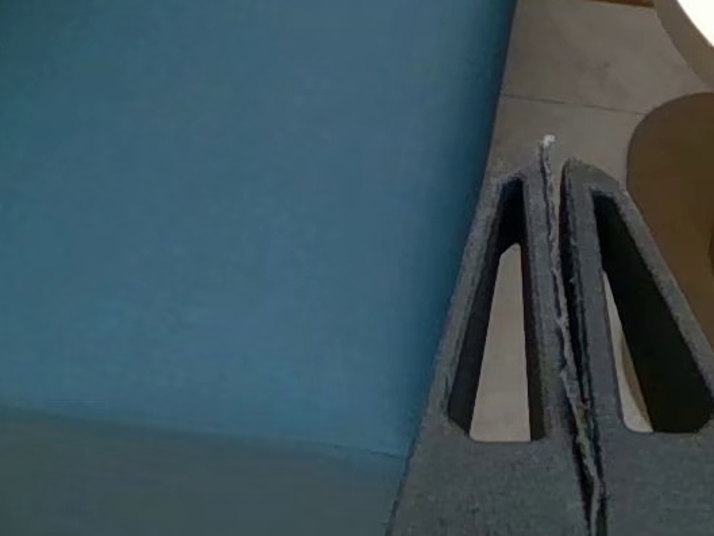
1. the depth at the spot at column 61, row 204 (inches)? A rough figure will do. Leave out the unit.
27
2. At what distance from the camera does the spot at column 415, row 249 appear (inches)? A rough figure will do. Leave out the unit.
25
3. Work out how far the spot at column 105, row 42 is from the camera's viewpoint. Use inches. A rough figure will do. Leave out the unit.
31
